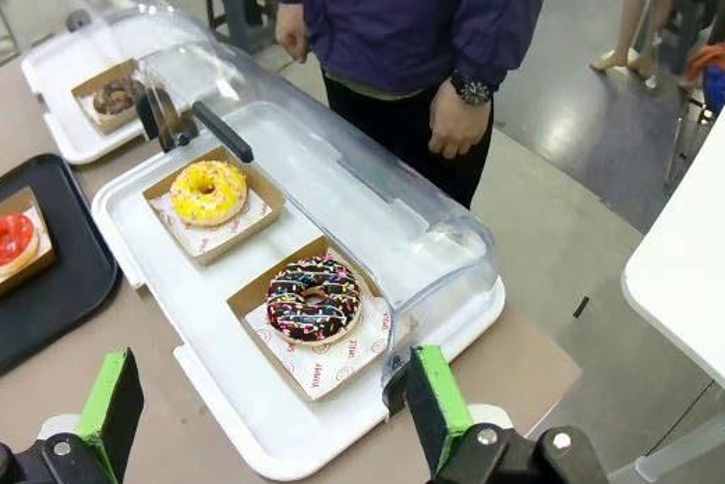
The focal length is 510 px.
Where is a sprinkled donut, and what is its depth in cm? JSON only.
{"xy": [313, 295], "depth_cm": 48.9}
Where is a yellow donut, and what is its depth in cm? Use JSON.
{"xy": [208, 190], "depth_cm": 62.6}
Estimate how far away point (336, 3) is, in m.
0.661
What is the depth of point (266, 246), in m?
0.580
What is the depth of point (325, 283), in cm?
49.4
